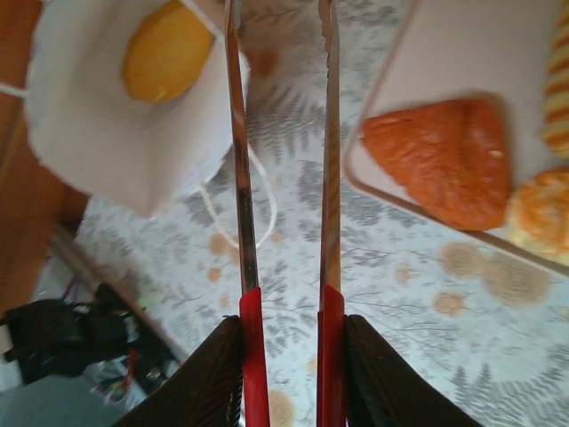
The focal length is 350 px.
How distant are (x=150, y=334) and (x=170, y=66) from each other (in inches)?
14.53

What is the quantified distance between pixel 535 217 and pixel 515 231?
0.055 ft

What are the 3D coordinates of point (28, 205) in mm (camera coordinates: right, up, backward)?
(-475, 22, -633)

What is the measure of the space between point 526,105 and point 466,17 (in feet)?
0.338

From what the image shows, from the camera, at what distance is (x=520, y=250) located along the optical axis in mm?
261

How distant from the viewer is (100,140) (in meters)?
0.400

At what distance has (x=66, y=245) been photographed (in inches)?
25.64

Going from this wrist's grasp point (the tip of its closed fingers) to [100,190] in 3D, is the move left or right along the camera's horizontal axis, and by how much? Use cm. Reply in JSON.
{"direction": "left", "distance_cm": 19.2}

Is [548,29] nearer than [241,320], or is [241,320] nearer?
[241,320]

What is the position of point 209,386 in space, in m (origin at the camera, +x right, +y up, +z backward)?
(-0.013, -0.030, -0.060)

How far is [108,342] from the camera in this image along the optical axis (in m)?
0.454

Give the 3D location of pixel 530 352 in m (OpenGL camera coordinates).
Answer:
(0.183, -0.102, -0.256)

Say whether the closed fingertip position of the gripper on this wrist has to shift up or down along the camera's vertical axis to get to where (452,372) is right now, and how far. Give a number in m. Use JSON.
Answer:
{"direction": "down", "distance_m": 0.096}

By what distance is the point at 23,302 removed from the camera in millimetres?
699

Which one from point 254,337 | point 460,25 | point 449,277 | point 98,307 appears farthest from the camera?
point 98,307

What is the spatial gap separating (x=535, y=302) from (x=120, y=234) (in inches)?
21.88

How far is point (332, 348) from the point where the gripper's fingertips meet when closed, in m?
0.013

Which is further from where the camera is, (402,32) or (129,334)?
(129,334)

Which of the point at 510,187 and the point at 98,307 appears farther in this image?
the point at 98,307

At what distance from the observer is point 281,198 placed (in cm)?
40.0

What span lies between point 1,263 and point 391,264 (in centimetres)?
70.6

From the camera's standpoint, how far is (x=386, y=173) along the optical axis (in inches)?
12.17

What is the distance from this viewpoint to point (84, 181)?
0.342 metres

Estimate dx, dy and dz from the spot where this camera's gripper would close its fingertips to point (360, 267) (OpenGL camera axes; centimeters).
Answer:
(7.1, -1.7, -24.1)

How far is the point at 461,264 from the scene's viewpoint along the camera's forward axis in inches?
11.39

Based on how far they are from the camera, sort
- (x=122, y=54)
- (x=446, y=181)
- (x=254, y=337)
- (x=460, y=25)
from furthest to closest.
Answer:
(x=122, y=54) > (x=460, y=25) > (x=446, y=181) > (x=254, y=337)

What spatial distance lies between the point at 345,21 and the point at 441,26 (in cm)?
10.8
